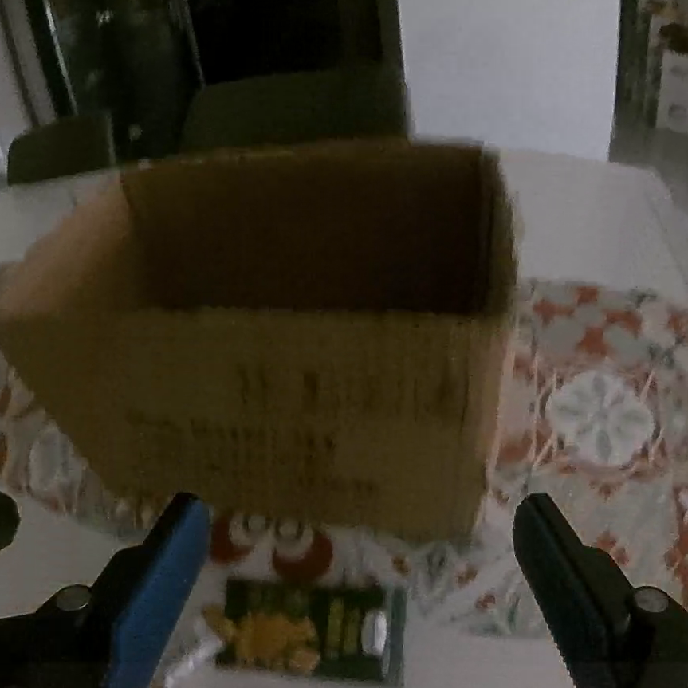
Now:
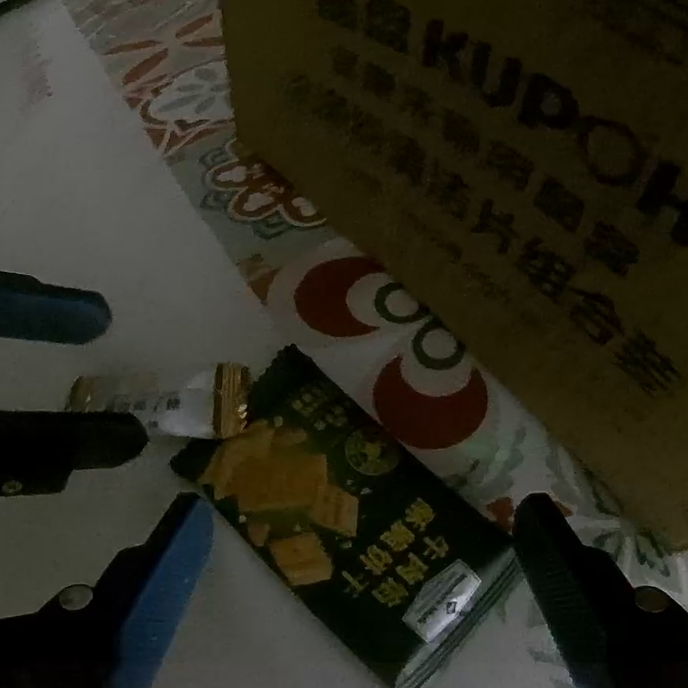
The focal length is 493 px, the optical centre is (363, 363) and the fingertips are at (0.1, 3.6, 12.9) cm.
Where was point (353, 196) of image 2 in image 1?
[198, 488]
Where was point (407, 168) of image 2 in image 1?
[215, 470]
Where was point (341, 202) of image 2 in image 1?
[192, 491]
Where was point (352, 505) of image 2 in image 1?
[306, 624]
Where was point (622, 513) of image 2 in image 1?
[429, 537]
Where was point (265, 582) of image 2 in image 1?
[299, 682]
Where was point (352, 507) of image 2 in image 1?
[307, 625]
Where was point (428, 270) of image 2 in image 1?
[257, 501]
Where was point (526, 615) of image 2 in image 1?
[420, 612]
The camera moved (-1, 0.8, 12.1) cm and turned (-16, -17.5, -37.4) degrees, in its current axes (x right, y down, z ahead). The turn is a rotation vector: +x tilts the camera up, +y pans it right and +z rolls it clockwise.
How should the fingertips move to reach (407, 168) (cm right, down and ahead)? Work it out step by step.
Same point in image 1: (215, 470)
Lens distortion: too large to triangulate
Depth ≈ 11.7 cm
Right of the camera ≈ 1.1 cm
Down from the camera ≈ -4.9 cm
From the fingertips = (right, down, depth) - fingertips = (1.1, -4.9, 11.7) - (0.1, 3.6, 12.9) = (1.0, -8.5, -1.2) cm
If I closed now, would that point be between the fingertips? no
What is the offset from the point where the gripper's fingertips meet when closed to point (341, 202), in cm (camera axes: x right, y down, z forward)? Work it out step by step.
Same point in image 1: (192, 491)
Lens distortion: too large to triangulate
Depth ≈ 15.5 cm
Right of the camera ≈ -0.7 cm
Down from the camera ≈ -5.3 cm
From the fingertips = (right, down, depth) - fingertips = (-0.7, -5.3, 15.5) - (0.1, 3.6, 12.9) = (-0.8, -8.9, 2.6) cm
If I closed now, would that point be between the fingertips? no
